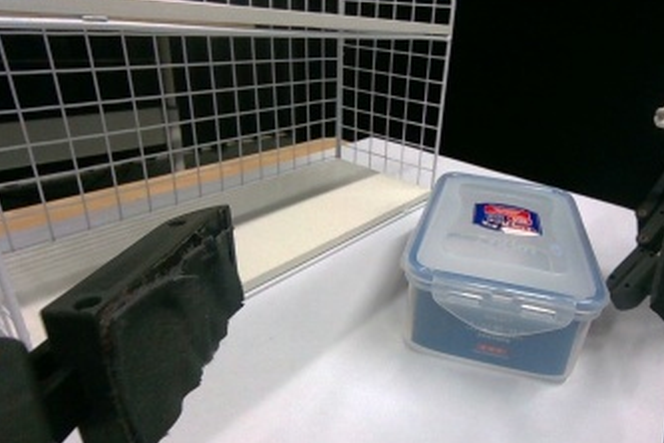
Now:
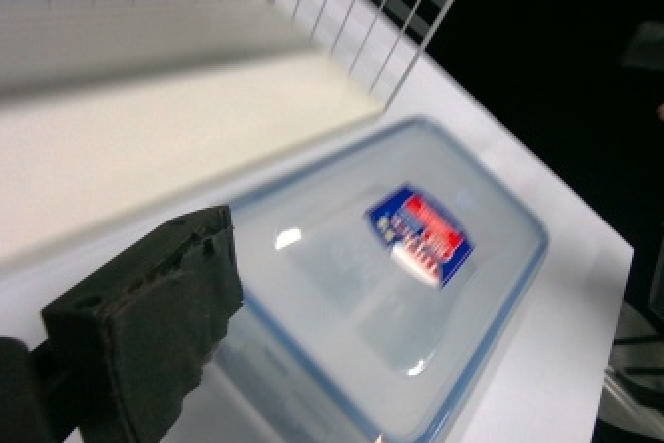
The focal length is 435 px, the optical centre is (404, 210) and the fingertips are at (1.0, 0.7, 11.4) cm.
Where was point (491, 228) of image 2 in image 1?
[536, 202]
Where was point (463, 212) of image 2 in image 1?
[516, 202]
